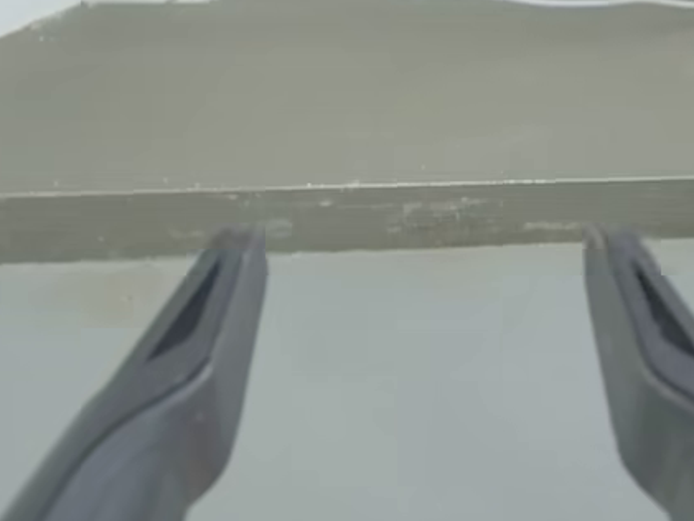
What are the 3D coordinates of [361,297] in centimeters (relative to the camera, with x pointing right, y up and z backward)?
(1.1, -2.7, -61.3)

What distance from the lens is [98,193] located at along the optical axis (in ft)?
1.918

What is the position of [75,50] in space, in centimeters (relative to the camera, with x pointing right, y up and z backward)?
(-23.5, 18.2, -69.3)

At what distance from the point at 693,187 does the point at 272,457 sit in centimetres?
37.0

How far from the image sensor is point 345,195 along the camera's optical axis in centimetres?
59.3

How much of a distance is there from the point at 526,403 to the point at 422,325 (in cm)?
9.4

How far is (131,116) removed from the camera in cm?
63.9

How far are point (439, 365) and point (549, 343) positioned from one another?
0.084m

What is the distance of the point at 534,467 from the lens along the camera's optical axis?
0.528 m

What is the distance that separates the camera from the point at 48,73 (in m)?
0.672

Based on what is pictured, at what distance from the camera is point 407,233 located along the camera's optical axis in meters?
0.624

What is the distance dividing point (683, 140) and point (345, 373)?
0.325 metres

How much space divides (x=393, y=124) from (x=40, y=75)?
298 mm

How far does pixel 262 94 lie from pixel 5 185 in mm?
206

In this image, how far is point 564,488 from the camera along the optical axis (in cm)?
51.7

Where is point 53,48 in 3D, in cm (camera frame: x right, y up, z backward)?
(-25.4, 18.4, -69.6)

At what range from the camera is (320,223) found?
61.5 cm

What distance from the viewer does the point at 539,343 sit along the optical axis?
0.585 metres
